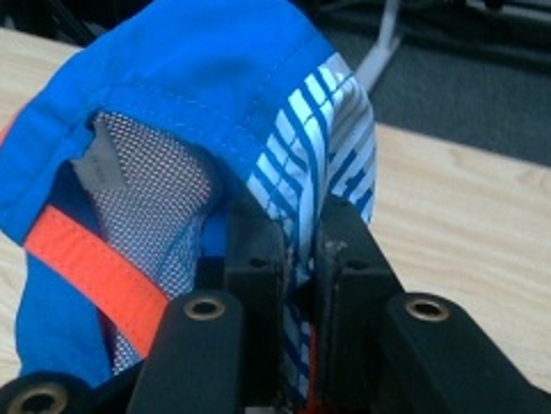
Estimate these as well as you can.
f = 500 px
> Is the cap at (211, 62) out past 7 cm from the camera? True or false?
True.
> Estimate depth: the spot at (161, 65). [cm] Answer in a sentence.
Relative to the camera, the spot at (161, 65) sits at a depth of 9.4 cm.
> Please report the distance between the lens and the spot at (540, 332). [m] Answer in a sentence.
The spot at (540, 332) appears at a camera distance of 0.294 m.
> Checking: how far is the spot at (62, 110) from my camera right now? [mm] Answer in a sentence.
Seen from the camera, the spot at (62, 110) lies at a depth of 94 mm.
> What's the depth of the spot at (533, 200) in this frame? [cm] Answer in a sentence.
From where the picture was taken, the spot at (533, 200) is about 37.0 cm away.
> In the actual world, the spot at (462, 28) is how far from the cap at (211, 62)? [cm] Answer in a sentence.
The Euclidean distance from the spot at (462, 28) to the cap at (211, 62) measures 195.5 cm.
